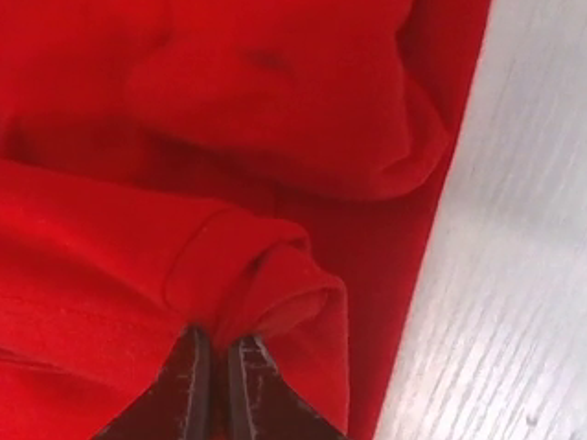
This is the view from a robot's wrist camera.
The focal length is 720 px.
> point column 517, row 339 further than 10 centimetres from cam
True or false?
True.
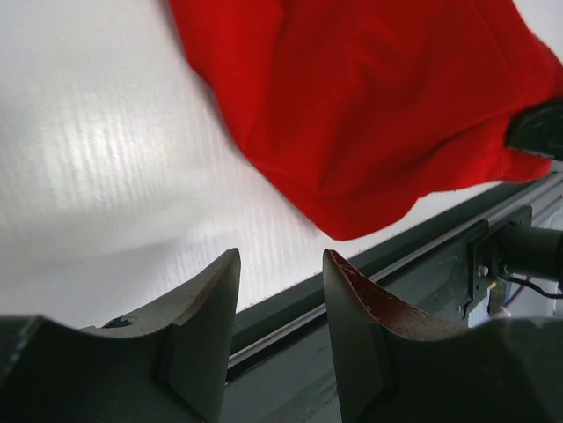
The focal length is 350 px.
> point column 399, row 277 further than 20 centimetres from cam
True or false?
True.
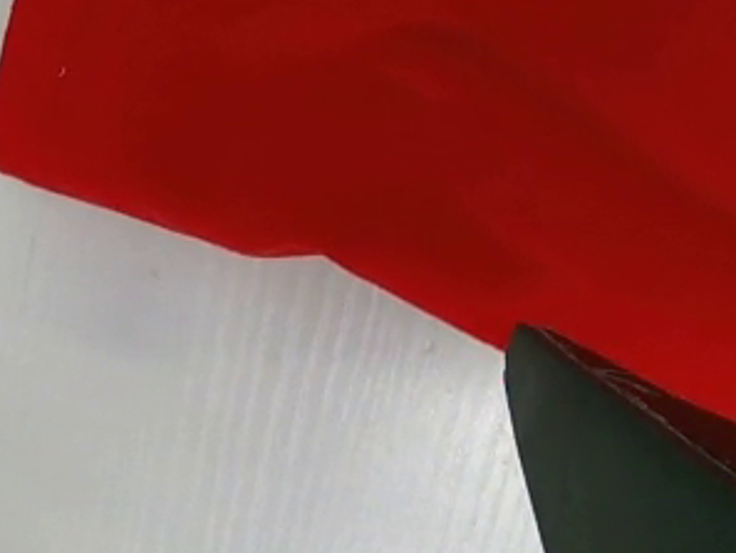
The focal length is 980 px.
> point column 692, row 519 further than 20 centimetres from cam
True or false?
False.
